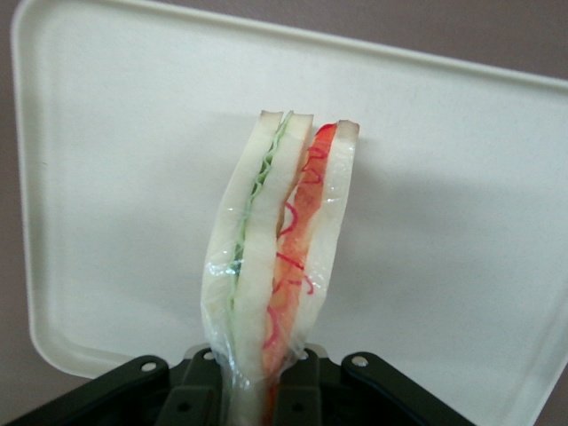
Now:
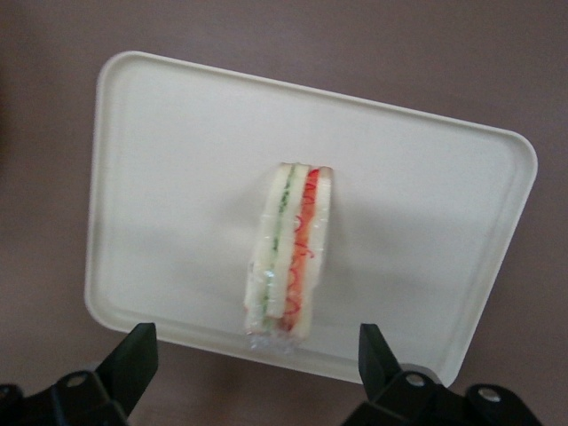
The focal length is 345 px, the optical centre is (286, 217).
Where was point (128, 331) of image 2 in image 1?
[94, 376]
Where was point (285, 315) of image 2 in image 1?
moved
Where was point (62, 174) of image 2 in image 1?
out of view
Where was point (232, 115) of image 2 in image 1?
[213, 82]
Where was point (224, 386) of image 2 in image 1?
out of view
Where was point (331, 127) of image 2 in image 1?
[360, 95]
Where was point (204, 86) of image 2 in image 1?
[170, 38]
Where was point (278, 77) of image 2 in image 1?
[279, 21]
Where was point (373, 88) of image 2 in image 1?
[424, 33]
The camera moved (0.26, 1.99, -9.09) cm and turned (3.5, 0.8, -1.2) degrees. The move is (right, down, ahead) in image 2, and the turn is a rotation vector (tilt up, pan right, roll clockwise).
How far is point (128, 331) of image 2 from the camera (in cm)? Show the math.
Same point in image 1: (94, 376)
Lens distortion: small
Without the rotation = (94, 376) rotated by (-3.5, -0.8, 1.2) degrees = (78, 399)
Shift in y = 399 - 331 = 68 px
Pixels from centre = 399 - 217 = 182 px
Depth = (focal length * move down - pixels from centre * move ahead) / shift = (345 * 1.99 - 182 * (-9.09)) / 68 = (686.55 - (-1654.38)) / 68 = 2340.93 / 68 = 34.4 cm
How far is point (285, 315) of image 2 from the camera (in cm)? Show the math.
Same point in image 1: it moved, so can't triangulate
Depth: about 24.2 cm
